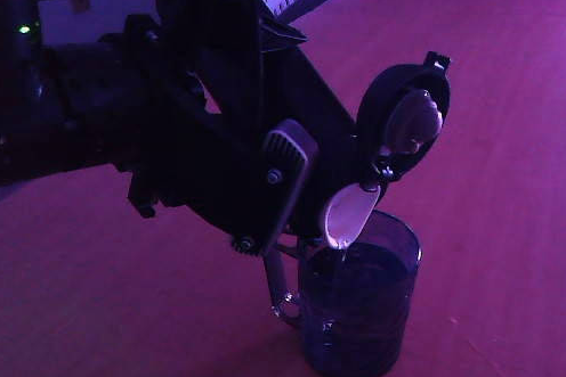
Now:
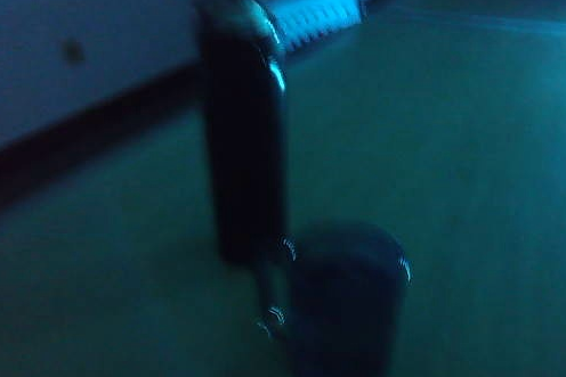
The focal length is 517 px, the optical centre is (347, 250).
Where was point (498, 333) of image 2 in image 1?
[510, 320]
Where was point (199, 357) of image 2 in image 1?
[208, 337]
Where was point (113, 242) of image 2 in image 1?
[123, 214]
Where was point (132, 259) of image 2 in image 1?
[142, 232]
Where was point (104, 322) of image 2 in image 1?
[114, 299]
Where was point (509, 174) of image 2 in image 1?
[530, 149]
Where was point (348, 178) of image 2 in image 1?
hidden
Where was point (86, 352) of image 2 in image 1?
[96, 330]
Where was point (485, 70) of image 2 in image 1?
[510, 31]
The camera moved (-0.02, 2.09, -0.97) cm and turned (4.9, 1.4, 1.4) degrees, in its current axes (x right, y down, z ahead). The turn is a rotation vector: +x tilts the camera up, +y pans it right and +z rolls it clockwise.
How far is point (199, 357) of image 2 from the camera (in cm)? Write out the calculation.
Match in image 1: (208, 337)
Lens distortion: small
Corrected for the turn = (208, 337) rotated by (-4.9, -1.4, -1.4) degrees = (194, 388)
Parallax in y = 388 - 357 = 31 px
Pixels from centre = 388 - 250 = 138 px
Depth = (focal length · move down - pixels from centre · move ahead) / parallax = (517 · 2.09 - 138 · (-0.97)) / 31 = (1080.53 - (-133.86)) / 31 = 1214.39 / 31 = 39.2 cm
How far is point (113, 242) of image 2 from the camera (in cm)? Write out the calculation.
Match in image 1: (123, 214)
Lens distortion: small
Corrected for the turn = (123, 214) rotated by (-4.9, -1.4, -1.4) degrees = (108, 264)
Parallax in y = 264 - 242 = 22 px
Pixels from centre = 264 - 250 = 14 px
Depth = (focal length · move down - pixels from centre · move ahead) / parallax = (517 · 2.09 - 14 · (-0.97)) / 22 = (1080.53 - (-13.58)) / 22 = 1094.11 / 22 = 49.7 cm
